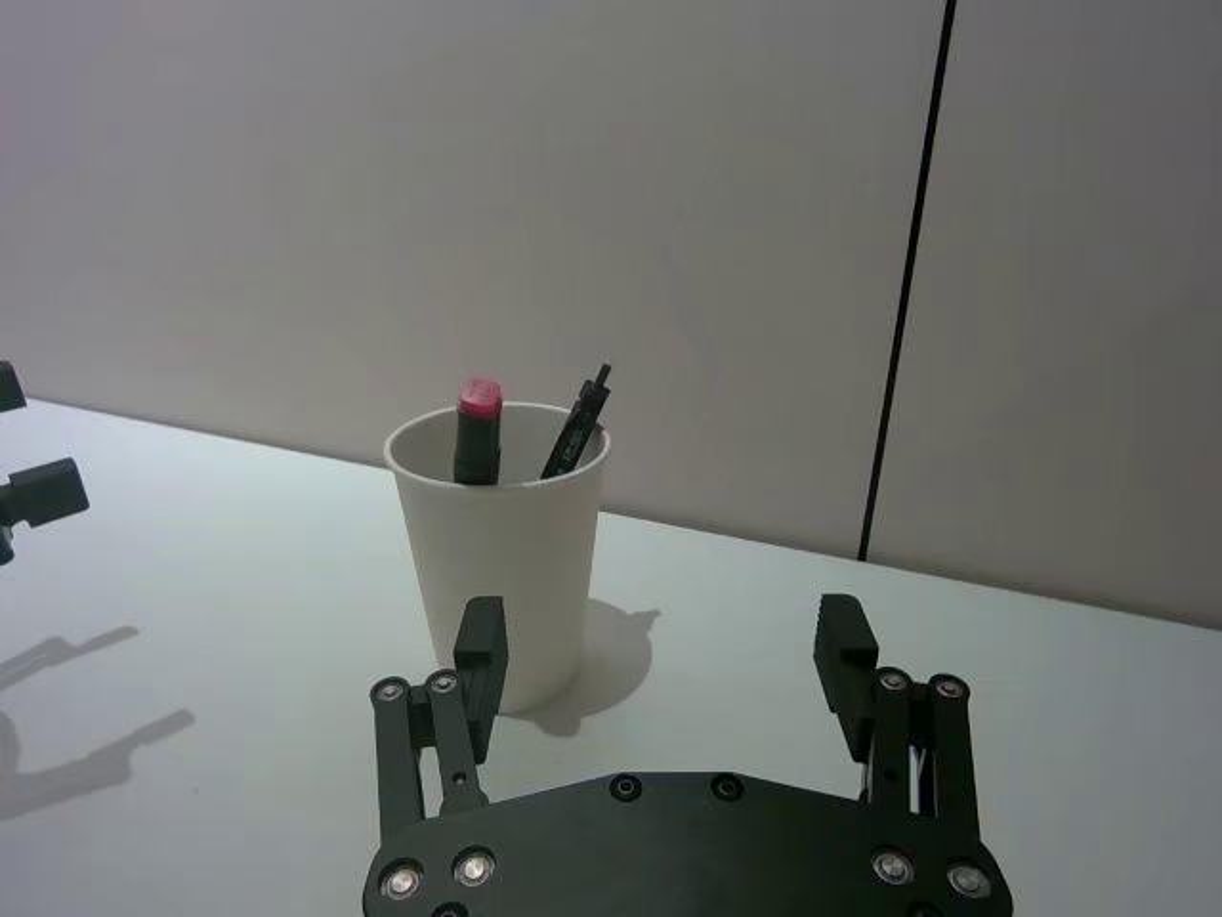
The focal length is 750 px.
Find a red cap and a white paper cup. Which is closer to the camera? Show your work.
Red cap: at (482, 392), depth ≈ 24.2 cm
White paper cup: at (516, 539), depth ≈ 27.2 cm
Compare the depths: 24.2 < 27.2
Closer: red cap
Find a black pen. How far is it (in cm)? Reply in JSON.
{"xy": [583, 419], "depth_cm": 31.1}
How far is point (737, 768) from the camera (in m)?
0.294
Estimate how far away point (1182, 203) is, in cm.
32.3
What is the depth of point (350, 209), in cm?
47.4
